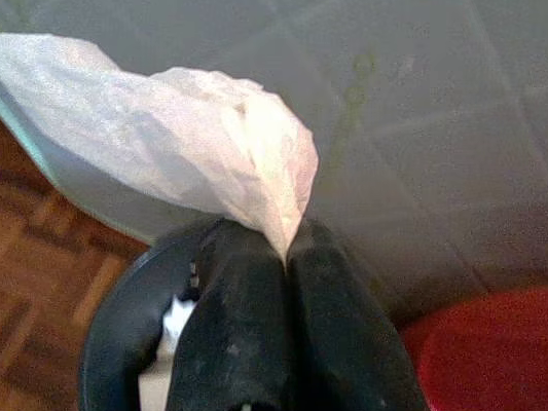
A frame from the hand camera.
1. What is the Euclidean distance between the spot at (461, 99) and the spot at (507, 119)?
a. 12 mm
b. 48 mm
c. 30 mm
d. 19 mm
c.
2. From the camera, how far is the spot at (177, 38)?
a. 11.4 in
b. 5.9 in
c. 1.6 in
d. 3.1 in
a.
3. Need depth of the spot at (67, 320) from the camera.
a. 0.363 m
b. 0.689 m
b.
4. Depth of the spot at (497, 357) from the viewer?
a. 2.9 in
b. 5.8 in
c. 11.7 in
c.
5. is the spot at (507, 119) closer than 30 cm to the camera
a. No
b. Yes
b.
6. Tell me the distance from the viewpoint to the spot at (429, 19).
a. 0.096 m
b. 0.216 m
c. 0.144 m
b.
